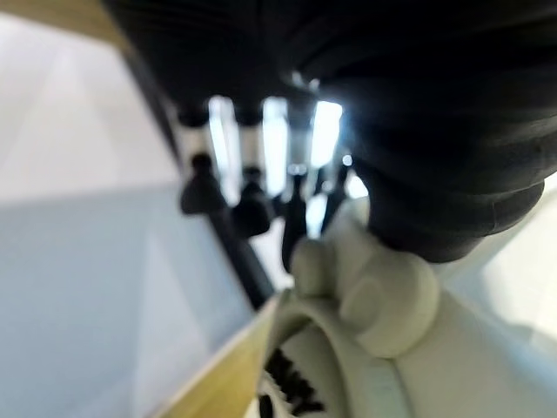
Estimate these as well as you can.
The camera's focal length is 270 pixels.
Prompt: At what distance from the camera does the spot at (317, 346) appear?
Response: approximately 2.4 inches

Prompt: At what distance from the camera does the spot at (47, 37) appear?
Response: approximately 8.4 inches

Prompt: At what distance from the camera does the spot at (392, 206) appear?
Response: approximately 2.4 inches

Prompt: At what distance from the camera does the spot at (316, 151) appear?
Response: approximately 3.9 inches

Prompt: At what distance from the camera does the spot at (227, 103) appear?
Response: approximately 3.1 inches

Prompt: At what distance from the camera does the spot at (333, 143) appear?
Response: approximately 3.8 inches

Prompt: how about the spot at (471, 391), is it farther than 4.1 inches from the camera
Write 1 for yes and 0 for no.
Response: 0

